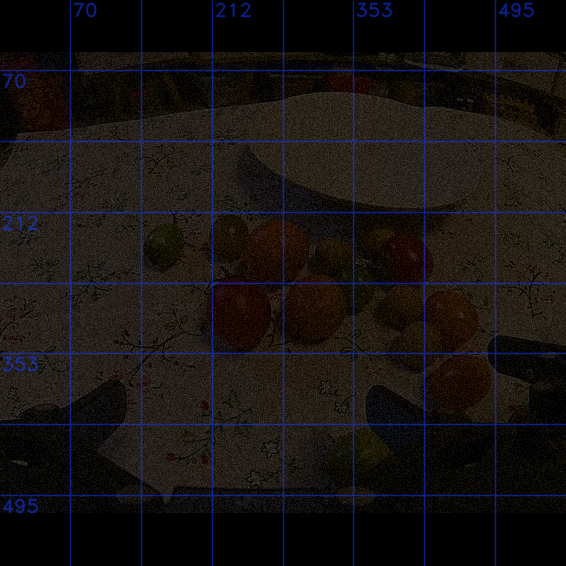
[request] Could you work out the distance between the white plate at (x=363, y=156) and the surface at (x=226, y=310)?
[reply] 0.233 metres
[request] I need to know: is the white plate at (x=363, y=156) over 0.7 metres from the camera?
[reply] no
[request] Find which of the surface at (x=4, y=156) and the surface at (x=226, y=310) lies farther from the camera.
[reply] the surface at (x=4, y=156)
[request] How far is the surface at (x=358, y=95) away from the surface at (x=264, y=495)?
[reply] 0.410 metres
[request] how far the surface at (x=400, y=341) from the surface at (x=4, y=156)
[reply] 1.466 metres
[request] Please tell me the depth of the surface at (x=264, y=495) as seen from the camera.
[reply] 0.060 metres
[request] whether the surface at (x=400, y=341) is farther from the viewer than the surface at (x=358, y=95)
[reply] no
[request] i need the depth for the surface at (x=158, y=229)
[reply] 0.254 metres
